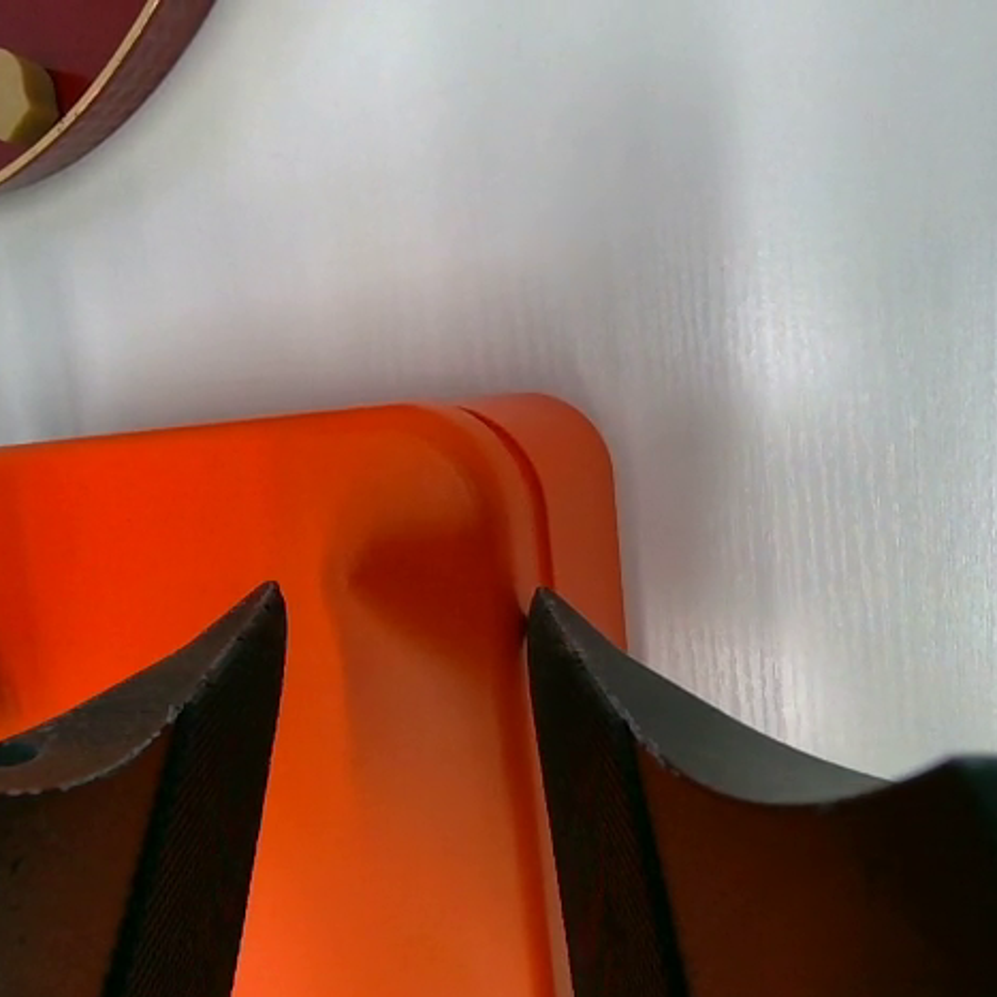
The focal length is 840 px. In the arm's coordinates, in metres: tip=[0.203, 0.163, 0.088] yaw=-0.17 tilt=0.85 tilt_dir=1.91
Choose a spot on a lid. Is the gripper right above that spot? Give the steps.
Lid: at (161, 577)
Going straight down, the gripper lands at: (413, 607)
Offset right in the picture ≈ -0.064 m
Offset up in the picture ≈ -0.003 m
Picture right, in the arm's axes = (cos(yaw), sin(yaw)) = (cos(-0.17), sin(-0.17)) = (0.986, -0.169)
Picture up, in the arm's axes = (-sin(yaw), cos(yaw)) = (0.169, 0.986)
Move = offset right · picture right + offset up · picture up = -0.064 · (0.986, -0.169) + (-0.003) · (0.169, 0.986) = (-0.064, 0.008) m
Goal = tip + move = (0.203, 0.163) + (-0.064, 0.008) = (0.139, 0.171) m
Distance to move = √((-0.064)² + 0.008²) = 0.064 m
Lined up (within 0.02 m)? 0.064 ≥ 0.02, so no
